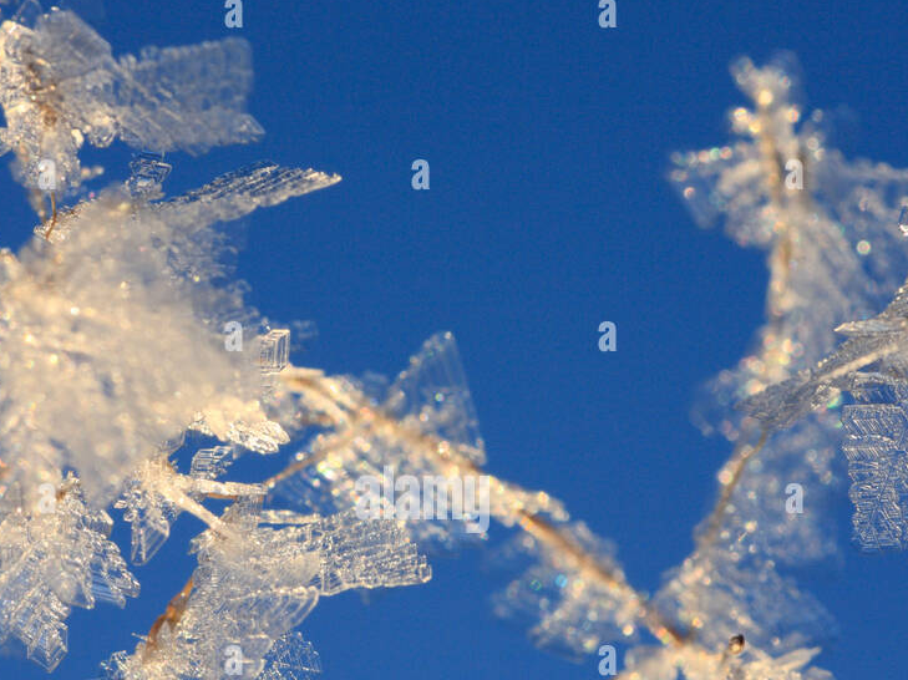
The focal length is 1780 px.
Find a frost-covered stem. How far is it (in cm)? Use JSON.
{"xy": [470, 468], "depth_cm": 7.8}
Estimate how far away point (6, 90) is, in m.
0.073
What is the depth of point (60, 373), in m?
0.070
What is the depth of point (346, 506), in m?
0.079
